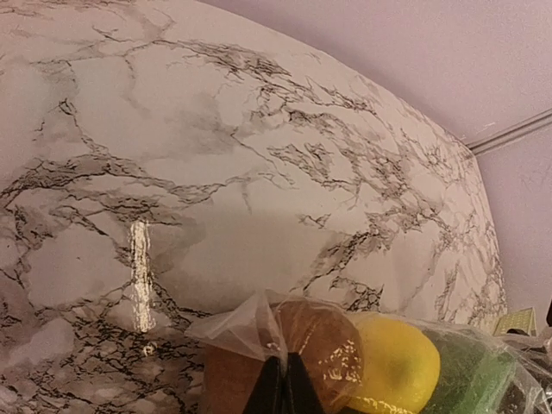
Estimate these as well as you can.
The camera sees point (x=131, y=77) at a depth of 16.5 centimetres.
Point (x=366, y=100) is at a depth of 34.5 centimetres.
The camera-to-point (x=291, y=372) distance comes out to 7.7 centimetres.
